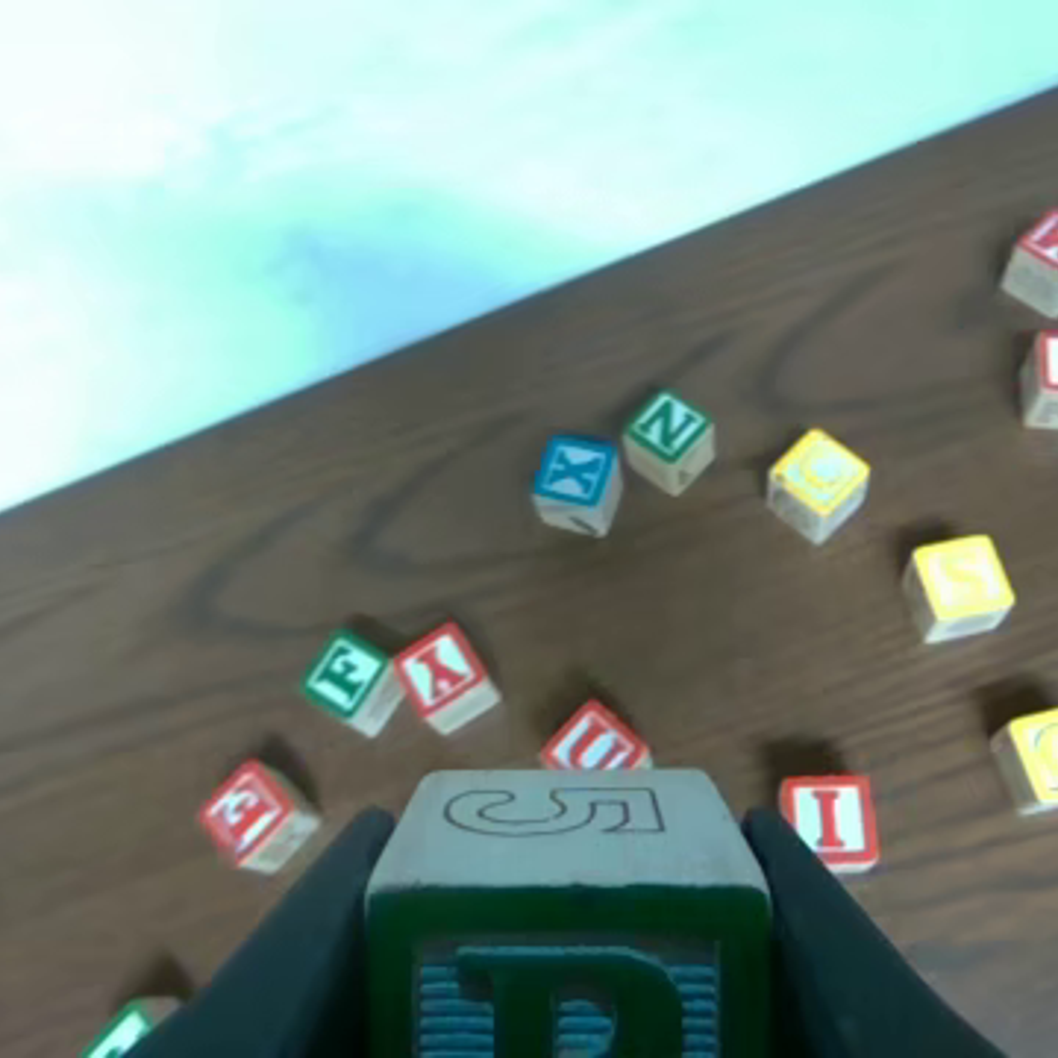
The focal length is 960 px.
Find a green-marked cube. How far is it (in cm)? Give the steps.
Pixel: (354, 689)
Edges: (317, 657), (395, 709)
Size in the image = √((395 − 317)² + (709 − 657)²) = 94 px
Real size ≈ 3.9 cm
Distance from the camera = focal length × real size ÷ size in the image = 960 × 3.9 ÷ 94 = 39.8 cm
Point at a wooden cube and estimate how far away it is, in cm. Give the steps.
Pixel: (562, 894)
Edges: (365, 913), (771, 913)
Size in the image = 771 − 365 = 406 px
Real size ≈ 3.0 cm
Distance from the camera = focal length × real size ÷ size in the image = 960 × 3.0 ÷ 406 = 7.1 cm
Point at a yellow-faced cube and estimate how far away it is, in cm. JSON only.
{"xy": [1053, 750], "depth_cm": 33.1}
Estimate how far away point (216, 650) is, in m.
0.441
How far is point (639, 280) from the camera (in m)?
0.488
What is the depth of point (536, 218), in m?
0.454
